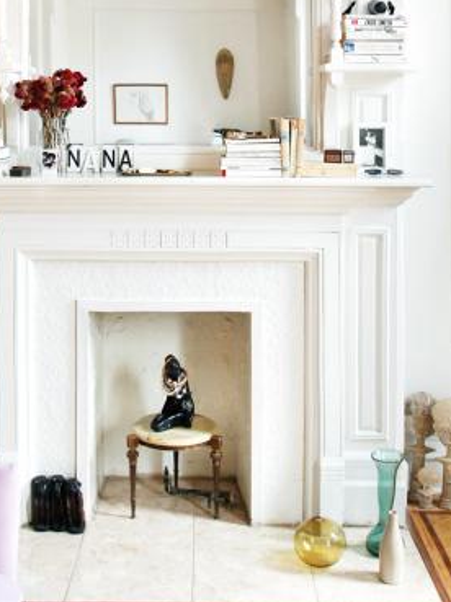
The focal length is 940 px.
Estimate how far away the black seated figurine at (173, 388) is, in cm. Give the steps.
Edges: (175, 355), (160, 433)
Physical size ~ 28.0 cm
Size in pixels = sqrt((175 - 160)**2 + (433 - 355)**2) = 79 px
Distance from the camera = focal length * physical size / size in pixels = 940 * 28.0 / 79 = 333.2 cm
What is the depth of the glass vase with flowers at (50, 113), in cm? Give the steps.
Edges: (58, 69), (58, 170)
Physical size ~ 34.8 cm
Size in pixels = 170 - 69 = 101 px
Distance from the camera = focal length * physical size / size in pixels = 940 * 34.8 / 101 = 323.9 cm
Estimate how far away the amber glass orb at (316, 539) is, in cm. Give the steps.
Edges: (319, 516), (319, 570)
Physical size ~ 17.0 cm
Size in pixels = 570 - 516 = 54 px
Distance from the camera = focal length * physical size / size in pixels = 940 * 17.0 / 54 = 295.9 cm
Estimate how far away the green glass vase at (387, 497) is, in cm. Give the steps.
Edges: (389, 449), (370, 556)
Physical size ~ 34.9 cm
Size in pixels = sqrt((389 - 370)**2 + (556 - 449)**2) = 109 px
Distance from the camera = focal length * physical size / size in pixels = 940 * 34.9 / 109 = 301.0 cm
